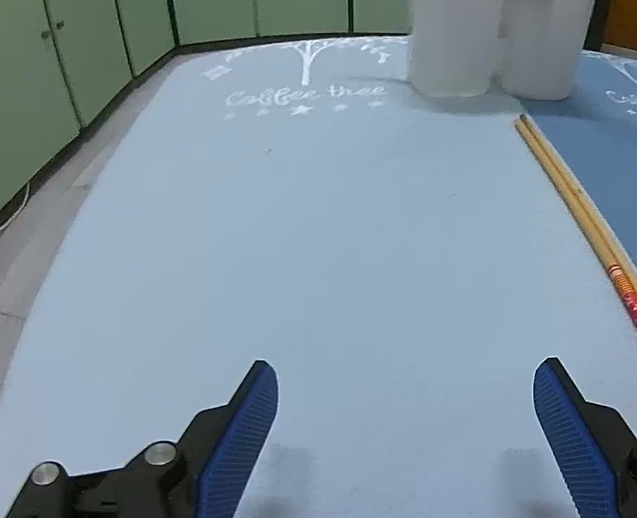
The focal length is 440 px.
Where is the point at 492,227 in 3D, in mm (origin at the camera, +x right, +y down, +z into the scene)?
(88, -16, 209)

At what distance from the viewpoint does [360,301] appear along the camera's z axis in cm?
18.6

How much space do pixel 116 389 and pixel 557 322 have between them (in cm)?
19.2

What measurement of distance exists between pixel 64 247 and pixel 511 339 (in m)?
0.25

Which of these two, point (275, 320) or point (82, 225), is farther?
point (82, 225)

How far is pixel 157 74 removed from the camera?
6.166 ft

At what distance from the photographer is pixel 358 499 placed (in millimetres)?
127

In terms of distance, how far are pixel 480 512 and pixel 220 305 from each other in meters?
0.14

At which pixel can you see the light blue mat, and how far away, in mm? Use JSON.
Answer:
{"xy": [278, 250], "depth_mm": 213}

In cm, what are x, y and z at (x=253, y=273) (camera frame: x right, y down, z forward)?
(-3.1, 0.7, 20.4)

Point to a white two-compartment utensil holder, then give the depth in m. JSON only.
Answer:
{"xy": [510, 20], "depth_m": 0.268}

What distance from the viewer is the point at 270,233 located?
8.75 inches

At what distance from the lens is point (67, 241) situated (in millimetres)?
240

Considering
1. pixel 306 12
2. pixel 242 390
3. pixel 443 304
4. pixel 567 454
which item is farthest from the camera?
pixel 306 12

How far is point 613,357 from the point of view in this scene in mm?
147

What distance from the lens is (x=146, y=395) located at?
16.3 cm

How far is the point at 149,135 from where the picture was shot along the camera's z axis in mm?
316

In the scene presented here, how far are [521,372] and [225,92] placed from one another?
0.32 m
